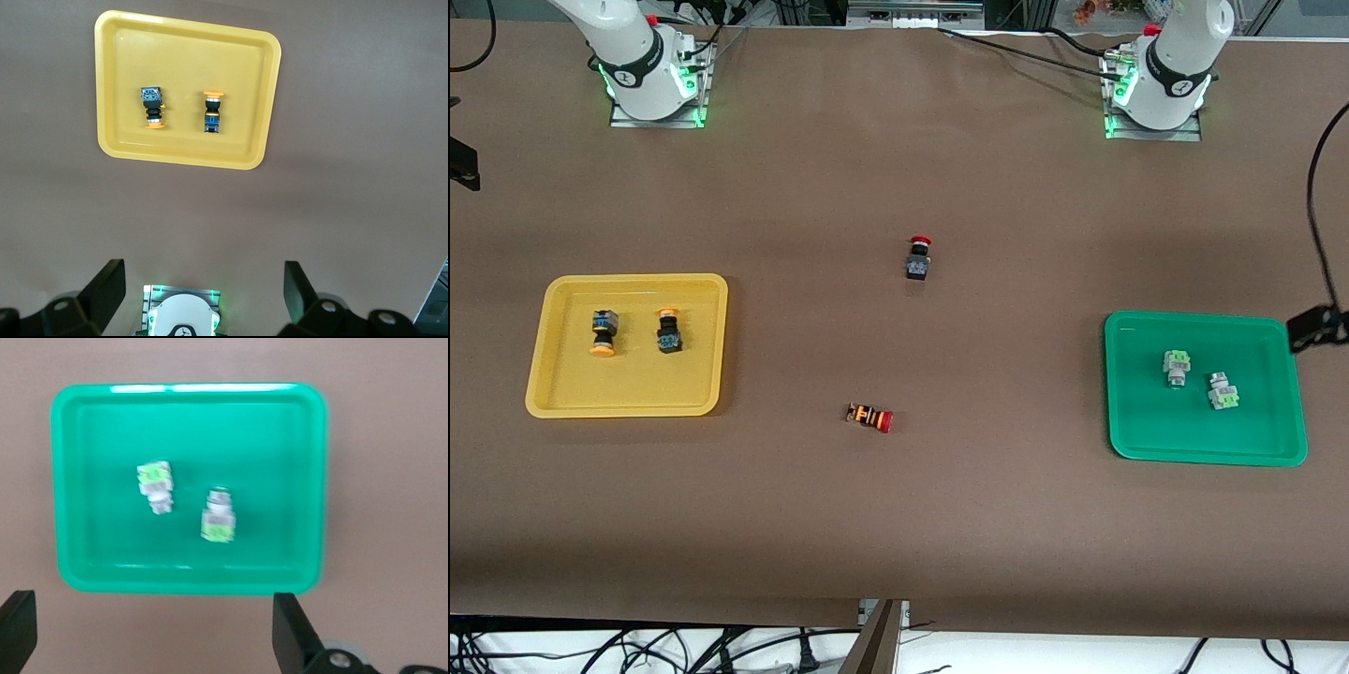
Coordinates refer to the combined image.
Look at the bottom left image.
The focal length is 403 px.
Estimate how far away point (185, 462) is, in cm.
51.6
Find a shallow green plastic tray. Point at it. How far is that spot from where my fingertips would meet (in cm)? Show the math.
Where the fingertips would meet: pixel (155, 601), depth ≈ 16.4 cm
Shallow green plastic tray: pixel (80, 507), depth ≈ 52.2 cm
Forward = object depth − fingertip depth = 52.2 − 16.4 = 35.8 cm
Right of the fingertips ≈ -12.1 cm
Down from the fingertips ≈ 1.3 cm
Distance = √(forward² + right² + down²) = √(35.8² + (-12.1)² + 1.3²) = 37.8 cm
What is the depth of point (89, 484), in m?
0.525
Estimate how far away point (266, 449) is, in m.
0.508
